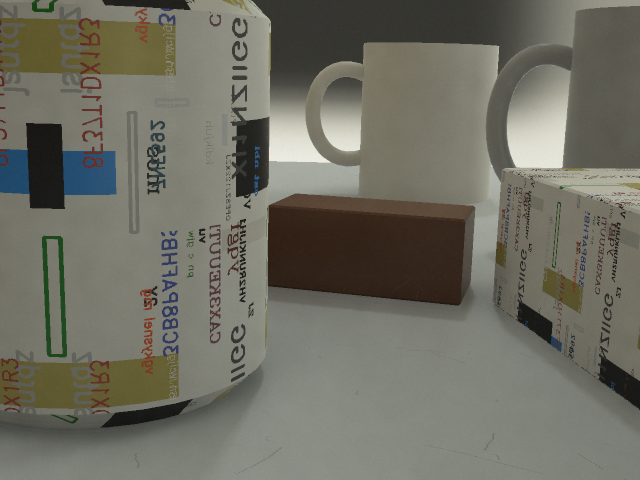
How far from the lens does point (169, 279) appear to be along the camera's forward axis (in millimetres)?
186

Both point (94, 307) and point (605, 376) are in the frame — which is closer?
point (94, 307)

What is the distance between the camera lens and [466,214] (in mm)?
304

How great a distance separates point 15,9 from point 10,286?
0.06 metres

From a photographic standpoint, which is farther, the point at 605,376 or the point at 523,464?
the point at 605,376

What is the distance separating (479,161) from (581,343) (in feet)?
0.98

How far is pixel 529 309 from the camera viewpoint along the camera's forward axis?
273 millimetres

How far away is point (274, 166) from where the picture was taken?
69.4 centimetres

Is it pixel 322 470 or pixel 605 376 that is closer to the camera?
pixel 322 470

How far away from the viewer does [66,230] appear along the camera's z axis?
6.96 inches

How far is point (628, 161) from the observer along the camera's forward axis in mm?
348

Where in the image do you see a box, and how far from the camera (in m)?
(371, 247), 0.305 m

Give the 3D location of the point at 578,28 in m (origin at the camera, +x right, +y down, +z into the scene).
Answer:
(0.114, -0.093, 0.369)

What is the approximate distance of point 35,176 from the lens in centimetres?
17.4

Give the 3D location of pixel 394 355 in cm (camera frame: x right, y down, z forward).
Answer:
(2.2, 3.4, 24.7)

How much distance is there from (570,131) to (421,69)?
0.15 m

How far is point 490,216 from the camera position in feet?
1.59
